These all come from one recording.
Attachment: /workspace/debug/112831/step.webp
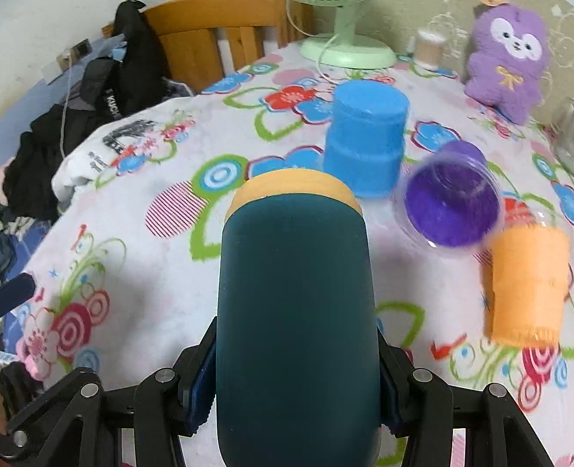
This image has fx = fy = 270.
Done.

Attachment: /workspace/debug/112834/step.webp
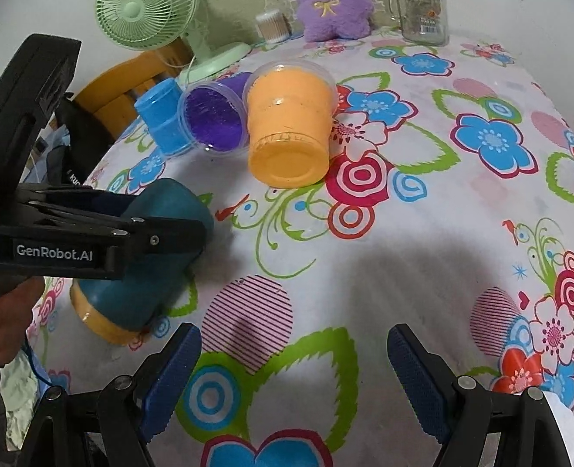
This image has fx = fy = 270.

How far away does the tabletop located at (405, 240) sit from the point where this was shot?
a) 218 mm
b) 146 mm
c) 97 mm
b) 146 mm
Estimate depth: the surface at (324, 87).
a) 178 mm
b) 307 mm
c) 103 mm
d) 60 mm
a) 178 mm
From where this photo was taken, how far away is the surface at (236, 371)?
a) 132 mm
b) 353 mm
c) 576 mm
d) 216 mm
a) 132 mm
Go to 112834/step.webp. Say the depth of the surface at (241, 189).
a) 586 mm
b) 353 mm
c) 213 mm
c) 213 mm
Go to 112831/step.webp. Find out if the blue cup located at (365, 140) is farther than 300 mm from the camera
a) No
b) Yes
a) No
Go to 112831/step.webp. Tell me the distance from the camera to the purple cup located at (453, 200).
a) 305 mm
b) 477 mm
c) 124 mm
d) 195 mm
d) 195 mm
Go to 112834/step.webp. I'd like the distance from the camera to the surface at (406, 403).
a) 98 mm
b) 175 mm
a) 98 mm
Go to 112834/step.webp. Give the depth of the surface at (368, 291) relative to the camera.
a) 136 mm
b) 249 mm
a) 136 mm
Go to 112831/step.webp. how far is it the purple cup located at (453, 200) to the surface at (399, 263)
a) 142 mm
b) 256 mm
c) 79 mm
c) 79 mm
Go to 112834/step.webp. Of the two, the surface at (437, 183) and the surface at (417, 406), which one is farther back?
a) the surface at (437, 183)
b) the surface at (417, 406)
a) the surface at (437, 183)
